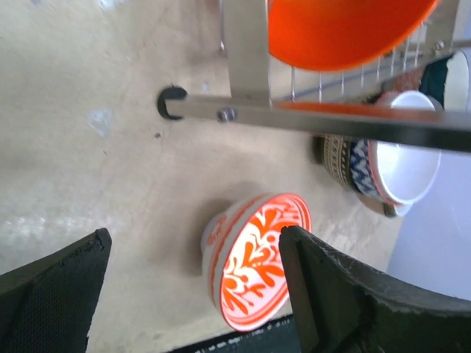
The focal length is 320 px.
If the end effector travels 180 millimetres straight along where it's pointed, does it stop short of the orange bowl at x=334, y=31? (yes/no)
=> No
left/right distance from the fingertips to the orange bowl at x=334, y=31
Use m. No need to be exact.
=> For the orange bowl at x=334, y=31: 0.08 metres right.
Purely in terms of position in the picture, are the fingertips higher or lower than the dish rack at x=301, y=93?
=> In the picture, the fingertips appear lower than the dish rack at x=301, y=93.
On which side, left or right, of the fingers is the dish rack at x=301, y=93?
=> Confirmed: right.
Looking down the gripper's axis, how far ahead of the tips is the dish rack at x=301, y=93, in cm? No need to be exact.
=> Around 20 centimetres forward.
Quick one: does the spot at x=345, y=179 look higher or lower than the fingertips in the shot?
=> In the shot, the spot at x=345, y=179 appears higher than the fingertips.
